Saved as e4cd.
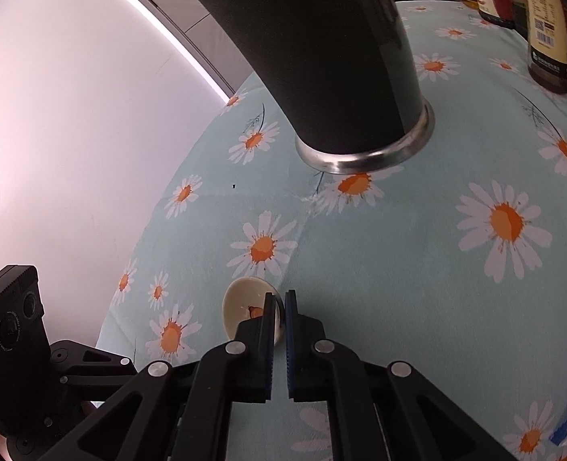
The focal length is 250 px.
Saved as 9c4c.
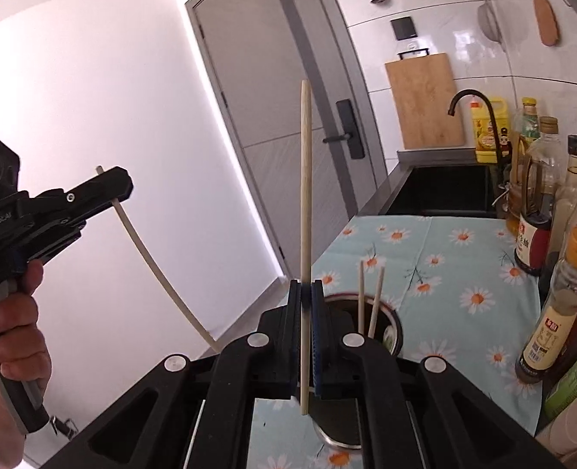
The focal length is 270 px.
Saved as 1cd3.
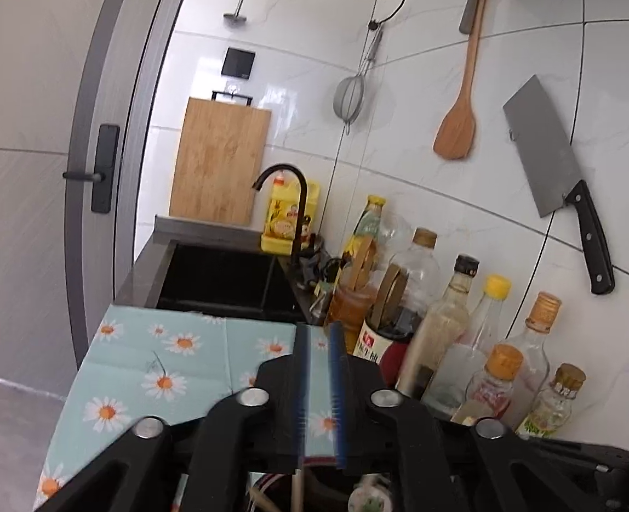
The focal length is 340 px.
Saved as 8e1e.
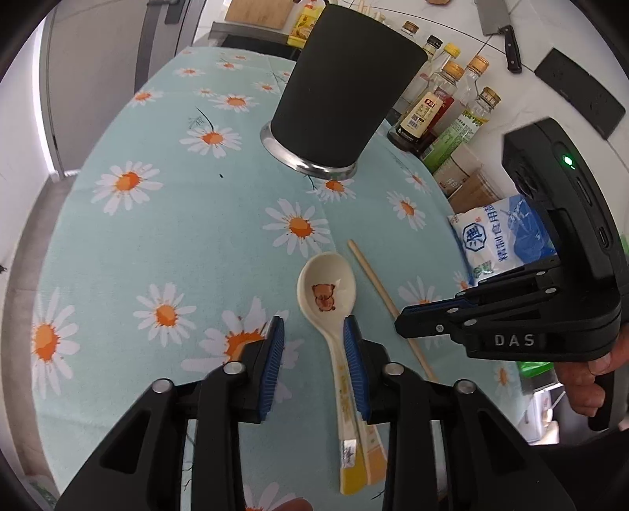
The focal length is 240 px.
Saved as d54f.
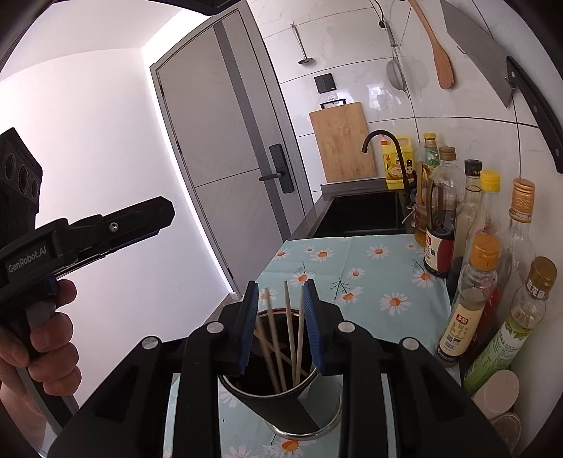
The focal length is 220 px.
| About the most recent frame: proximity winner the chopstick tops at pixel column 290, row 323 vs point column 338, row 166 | the chopstick tops at pixel column 290, row 323 |
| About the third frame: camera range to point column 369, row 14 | 35 in |
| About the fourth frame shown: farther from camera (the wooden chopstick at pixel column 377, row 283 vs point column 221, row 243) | the wooden chopstick at pixel column 377, row 283 |
